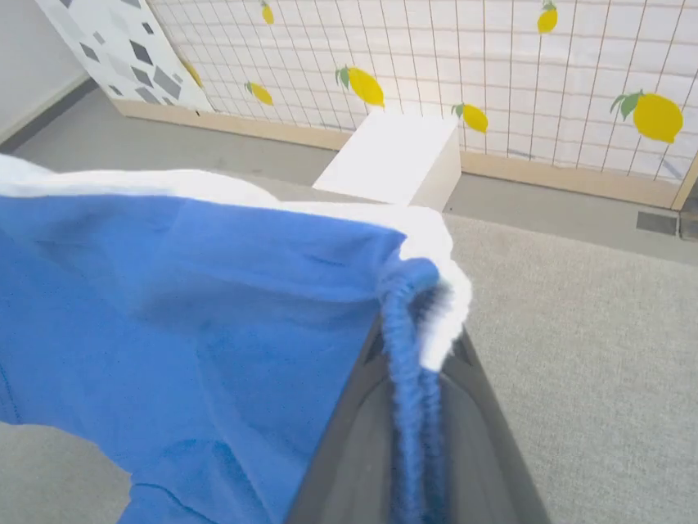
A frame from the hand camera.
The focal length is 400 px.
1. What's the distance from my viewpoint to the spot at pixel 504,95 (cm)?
About 73.8 cm.
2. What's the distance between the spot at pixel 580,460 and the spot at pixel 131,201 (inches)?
About 10.9 in.
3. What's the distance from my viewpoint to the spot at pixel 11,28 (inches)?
About 60.4 in.
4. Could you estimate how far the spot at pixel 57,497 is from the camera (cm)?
About 33.2 cm.
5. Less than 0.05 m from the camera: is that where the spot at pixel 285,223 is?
Nope.
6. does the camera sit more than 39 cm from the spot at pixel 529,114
Yep.
